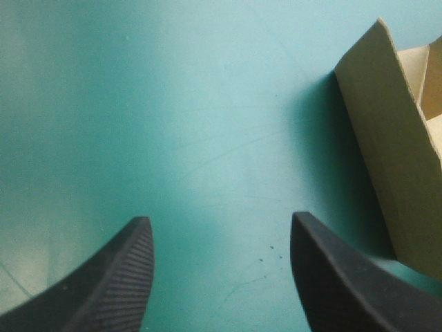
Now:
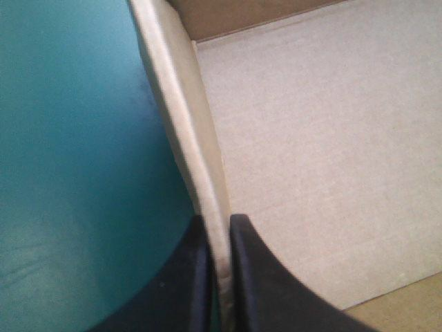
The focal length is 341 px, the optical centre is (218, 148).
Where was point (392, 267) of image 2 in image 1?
out of view
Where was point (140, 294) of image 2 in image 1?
on the gripper
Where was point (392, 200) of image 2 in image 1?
out of view
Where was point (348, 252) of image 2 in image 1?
out of view
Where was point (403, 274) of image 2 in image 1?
out of view
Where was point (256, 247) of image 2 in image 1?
on the gripper
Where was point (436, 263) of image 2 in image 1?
out of view
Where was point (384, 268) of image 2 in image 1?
out of view
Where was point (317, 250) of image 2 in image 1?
out of view
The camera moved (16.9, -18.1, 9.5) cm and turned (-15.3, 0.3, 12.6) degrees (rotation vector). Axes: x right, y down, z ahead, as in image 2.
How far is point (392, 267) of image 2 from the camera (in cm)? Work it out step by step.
Match in image 1: out of view, so can't triangulate
Depth by eye ≈ 21.4 cm
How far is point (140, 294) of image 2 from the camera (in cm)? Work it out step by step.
Match in image 1: it moves with the camera, so can't triangulate
Depth by eye ≈ 7.3 cm
